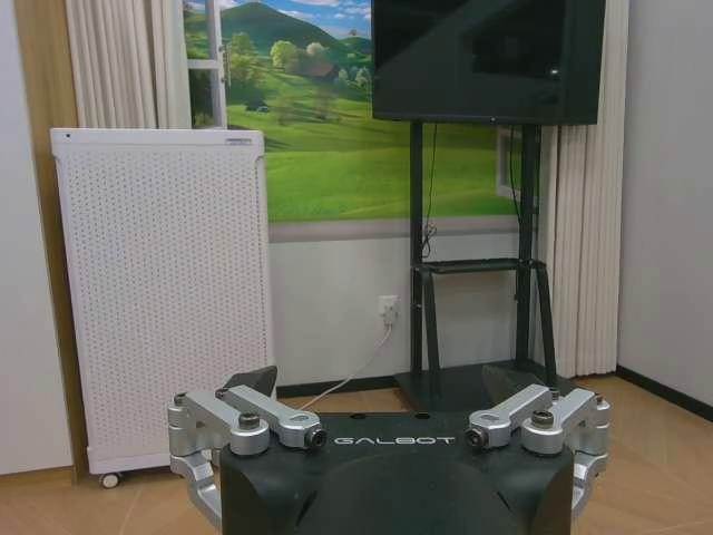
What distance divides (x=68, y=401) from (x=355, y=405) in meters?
1.030

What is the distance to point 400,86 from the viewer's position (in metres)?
1.569

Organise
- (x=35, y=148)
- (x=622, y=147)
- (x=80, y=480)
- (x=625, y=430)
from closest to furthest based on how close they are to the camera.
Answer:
(x=35, y=148), (x=80, y=480), (x=625, y=430), (x=622, y=147)

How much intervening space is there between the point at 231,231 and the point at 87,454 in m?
0.845

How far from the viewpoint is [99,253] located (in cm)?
121.3

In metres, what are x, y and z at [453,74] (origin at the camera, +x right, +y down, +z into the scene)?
(0.350, -0.738, 1.608)

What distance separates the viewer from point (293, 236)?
72.18 inches

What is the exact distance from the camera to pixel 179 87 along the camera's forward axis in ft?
5.062

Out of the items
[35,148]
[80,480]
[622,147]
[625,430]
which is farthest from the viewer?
[622,147]

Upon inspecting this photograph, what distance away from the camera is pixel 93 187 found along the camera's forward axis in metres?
1.187

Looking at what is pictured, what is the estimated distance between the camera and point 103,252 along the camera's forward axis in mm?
1215

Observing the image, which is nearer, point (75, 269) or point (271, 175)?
point (75, 269)

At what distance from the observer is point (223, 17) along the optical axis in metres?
1.654

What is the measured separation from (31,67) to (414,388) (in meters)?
1.653

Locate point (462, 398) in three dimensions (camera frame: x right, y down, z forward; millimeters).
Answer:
(405, 483, 1710)

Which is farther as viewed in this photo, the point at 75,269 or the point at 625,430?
the point at 625,430

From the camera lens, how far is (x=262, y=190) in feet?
4.136

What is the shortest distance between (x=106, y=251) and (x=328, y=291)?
90.1cm

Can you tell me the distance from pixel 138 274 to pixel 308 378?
0.923 metres

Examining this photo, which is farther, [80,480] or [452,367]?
[452,367]

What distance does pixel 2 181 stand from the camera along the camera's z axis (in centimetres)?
115.7

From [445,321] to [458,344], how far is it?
13.7 cm

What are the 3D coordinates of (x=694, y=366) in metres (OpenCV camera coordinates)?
(1.319, 0.360, 1.710)
